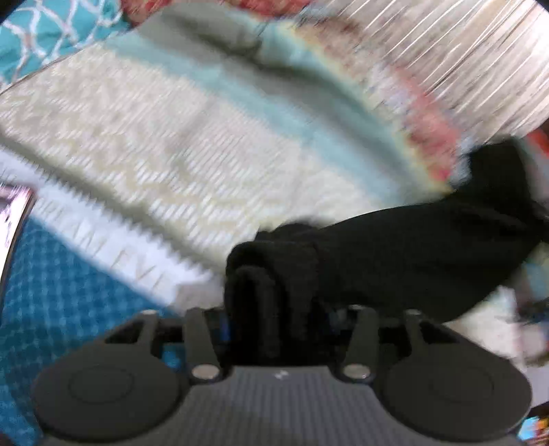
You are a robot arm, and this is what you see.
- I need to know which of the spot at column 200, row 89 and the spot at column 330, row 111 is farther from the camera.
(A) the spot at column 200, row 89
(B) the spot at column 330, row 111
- B
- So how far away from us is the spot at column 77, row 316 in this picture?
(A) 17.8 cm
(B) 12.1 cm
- B
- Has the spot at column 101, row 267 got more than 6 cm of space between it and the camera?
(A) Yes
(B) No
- A
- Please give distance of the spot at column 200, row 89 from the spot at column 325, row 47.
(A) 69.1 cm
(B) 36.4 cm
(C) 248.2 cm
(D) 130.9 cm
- B
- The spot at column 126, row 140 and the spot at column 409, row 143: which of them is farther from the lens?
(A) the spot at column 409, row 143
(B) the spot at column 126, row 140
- A
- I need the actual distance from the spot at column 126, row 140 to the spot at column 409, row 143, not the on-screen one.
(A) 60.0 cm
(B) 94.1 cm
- A
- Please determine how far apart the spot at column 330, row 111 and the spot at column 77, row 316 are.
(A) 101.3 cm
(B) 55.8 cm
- B
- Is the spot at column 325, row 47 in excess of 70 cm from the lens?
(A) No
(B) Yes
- A
